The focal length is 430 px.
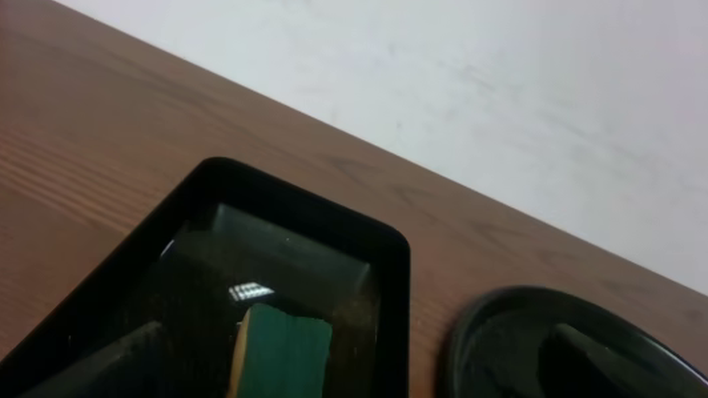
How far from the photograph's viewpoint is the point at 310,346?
0.262m

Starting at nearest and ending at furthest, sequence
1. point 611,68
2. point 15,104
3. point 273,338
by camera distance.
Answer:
point 273,338 → point 15,104 → point 611,68

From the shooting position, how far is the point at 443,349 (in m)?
0.348

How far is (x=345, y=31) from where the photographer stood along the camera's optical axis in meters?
0.560

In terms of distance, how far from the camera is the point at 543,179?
0.620 metres

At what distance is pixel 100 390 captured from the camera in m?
0.071

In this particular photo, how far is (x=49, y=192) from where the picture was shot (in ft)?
1.045

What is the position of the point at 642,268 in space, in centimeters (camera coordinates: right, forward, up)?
(46.0, 68.1, -11.0)

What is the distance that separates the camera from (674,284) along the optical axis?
2.242 feet

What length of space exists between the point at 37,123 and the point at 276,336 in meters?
0.297

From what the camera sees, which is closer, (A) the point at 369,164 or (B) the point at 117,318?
(B) the point at 117,318

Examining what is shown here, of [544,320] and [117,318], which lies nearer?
[117,318]

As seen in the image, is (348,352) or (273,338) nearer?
(273,338)

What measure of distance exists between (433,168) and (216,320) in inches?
16.84

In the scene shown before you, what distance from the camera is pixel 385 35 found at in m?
0.556

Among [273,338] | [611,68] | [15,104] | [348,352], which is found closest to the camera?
[273,338]

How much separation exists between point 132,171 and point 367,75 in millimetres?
331

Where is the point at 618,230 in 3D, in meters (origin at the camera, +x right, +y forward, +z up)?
(0.397, 0.643, -0.048)

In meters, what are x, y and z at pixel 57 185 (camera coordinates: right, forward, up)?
(-0.224, 0.326, 0.010)

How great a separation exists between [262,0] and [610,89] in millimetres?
465

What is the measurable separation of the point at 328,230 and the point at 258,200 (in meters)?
0.066

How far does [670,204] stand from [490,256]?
321 mm

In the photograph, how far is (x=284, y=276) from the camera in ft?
1.113
